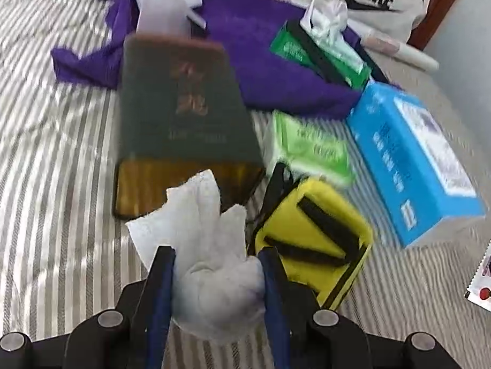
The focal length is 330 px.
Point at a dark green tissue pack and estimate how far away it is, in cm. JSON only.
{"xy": [184, 111], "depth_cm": 17.7}
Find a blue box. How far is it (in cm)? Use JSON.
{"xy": [415, 160], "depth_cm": 23.9}
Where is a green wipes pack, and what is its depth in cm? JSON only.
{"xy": [351, 76], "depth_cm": 37.0}
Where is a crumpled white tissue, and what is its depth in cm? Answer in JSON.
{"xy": [206, 229], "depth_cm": 11.8}
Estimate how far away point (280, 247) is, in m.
0.201
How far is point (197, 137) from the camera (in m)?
0.168
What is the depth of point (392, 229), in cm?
26.1
